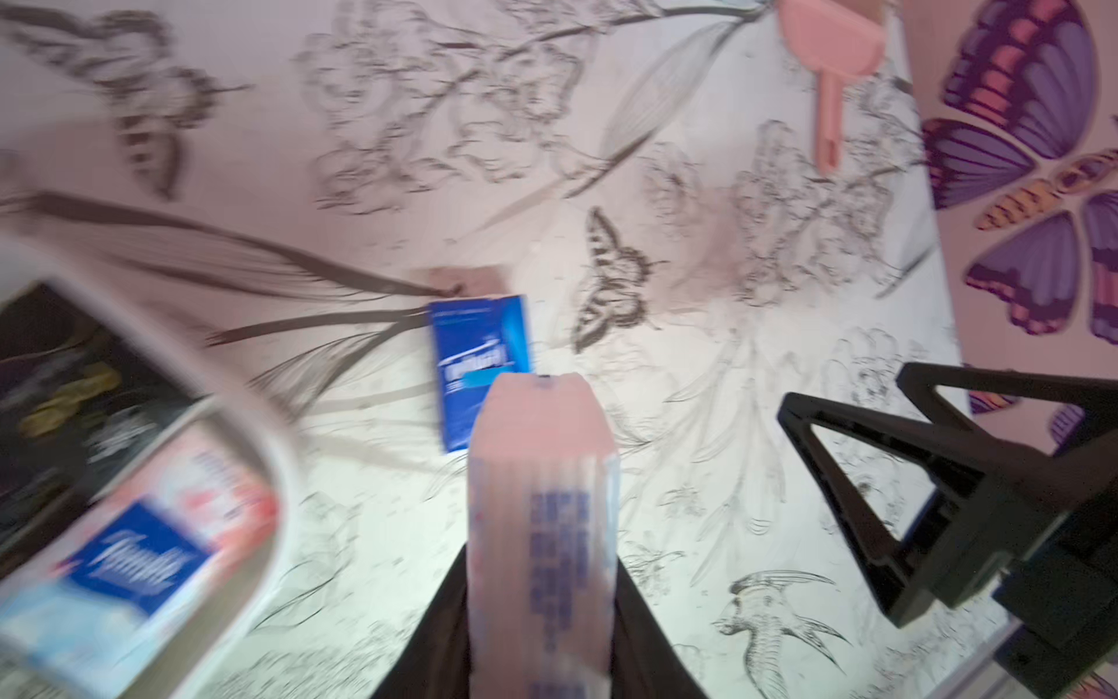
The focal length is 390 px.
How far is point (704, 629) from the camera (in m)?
0.276
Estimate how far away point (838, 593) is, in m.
0.318
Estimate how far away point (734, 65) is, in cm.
28.8
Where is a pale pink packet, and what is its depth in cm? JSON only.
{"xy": [542, 471], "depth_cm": 6.5}
